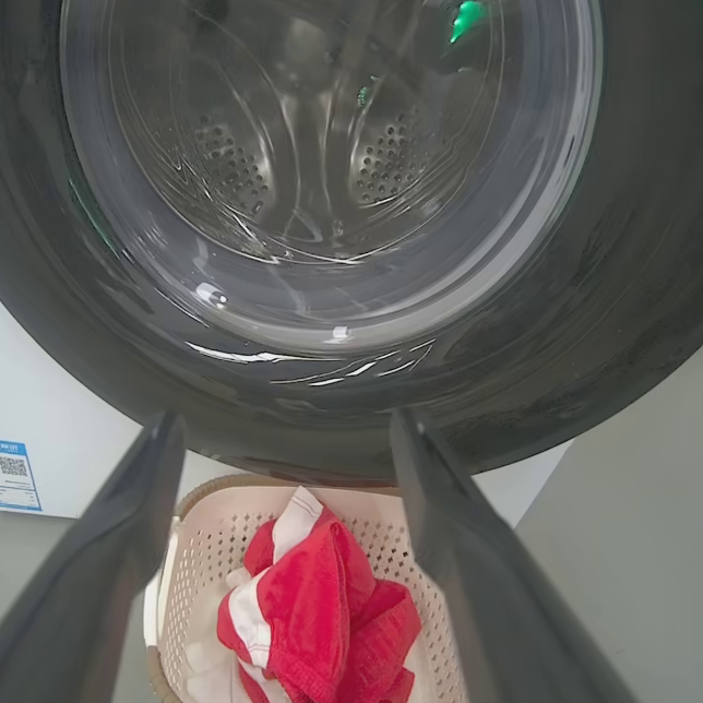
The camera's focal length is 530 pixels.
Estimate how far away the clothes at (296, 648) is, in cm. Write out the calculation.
True size ≈ 15.5 cm
Opposite edges: (248, 695), (374, 576)
Size in pixels = sqrt((374 - 248)^2 + (695 - 576)^2) = 173 px
Depth = focal length * true size / size in pixels = 530 * 15.5 / 173 = 47.5 cm
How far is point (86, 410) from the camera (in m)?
0.50
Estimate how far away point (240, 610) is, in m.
0.48
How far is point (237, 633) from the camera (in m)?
0.48
